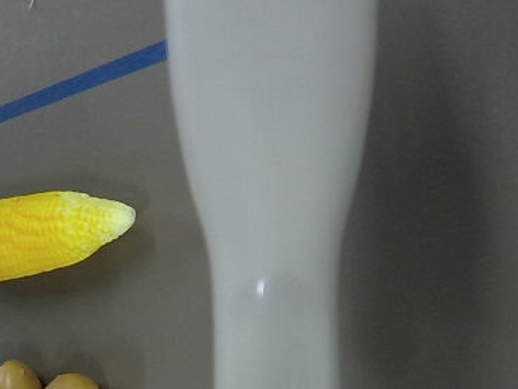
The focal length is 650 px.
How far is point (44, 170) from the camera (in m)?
0.403
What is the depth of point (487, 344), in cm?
26.0
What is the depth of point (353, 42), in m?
0.132
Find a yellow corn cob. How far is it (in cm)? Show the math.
Pixel: (20, 237)
Edge pixels: (10, 197), (23, 275)
Size in the image = sqrt((23 - 10)^2 + (275 - 197)^2) = 79 px
True size ≈ 4.5 cm
Distance = focal length * true size / size in the image = 650 * 4.5 / 79 = 37.0 cm
